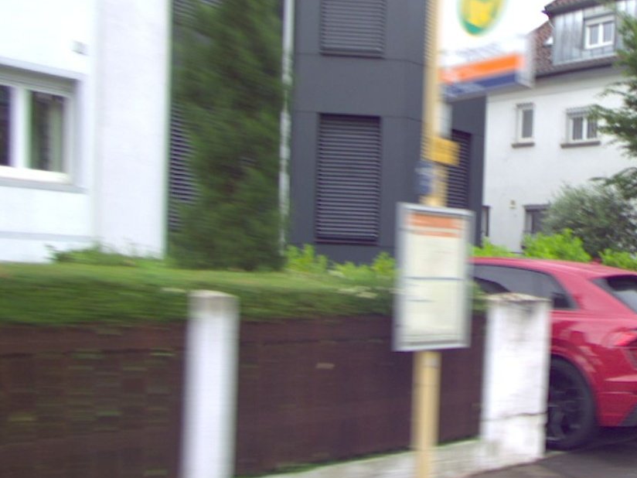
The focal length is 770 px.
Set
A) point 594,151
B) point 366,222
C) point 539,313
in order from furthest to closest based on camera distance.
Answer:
point 594,151 → point 366,222 → point 539,313

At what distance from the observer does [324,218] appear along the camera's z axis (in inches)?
541

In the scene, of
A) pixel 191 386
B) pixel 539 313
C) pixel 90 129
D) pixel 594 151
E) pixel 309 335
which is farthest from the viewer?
pixel 594 151

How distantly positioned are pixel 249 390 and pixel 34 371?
3.72 ft

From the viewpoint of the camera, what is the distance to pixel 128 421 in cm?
433

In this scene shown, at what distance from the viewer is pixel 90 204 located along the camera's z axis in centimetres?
1201

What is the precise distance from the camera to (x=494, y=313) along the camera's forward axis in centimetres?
567

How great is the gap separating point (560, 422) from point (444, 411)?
1631mm

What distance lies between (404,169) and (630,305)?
24.6ft

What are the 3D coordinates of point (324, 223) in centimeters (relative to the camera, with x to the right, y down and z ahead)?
(14, -26, 1370)

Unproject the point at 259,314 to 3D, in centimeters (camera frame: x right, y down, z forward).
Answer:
(-33, 43, 457)

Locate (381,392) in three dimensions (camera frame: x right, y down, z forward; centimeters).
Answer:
(42, 98, 507)

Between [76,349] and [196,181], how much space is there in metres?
2.31

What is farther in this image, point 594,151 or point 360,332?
point 594,151

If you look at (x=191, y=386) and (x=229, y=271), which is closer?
(x=191, y=386)

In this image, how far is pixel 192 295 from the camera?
4.34 m

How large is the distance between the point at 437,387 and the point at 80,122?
8471 mm

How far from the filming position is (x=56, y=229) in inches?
461

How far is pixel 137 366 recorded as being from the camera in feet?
13.8

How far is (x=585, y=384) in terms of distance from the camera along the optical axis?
608cm

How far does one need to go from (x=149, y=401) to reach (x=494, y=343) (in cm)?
266

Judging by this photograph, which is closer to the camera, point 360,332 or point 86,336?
point 86,336

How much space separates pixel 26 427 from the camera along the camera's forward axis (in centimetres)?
442
